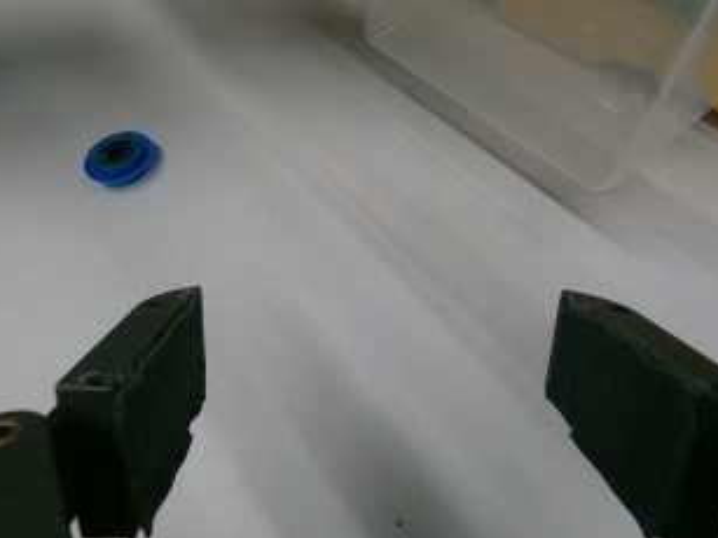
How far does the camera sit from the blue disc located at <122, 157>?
212 mm
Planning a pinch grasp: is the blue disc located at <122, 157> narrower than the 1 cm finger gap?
no
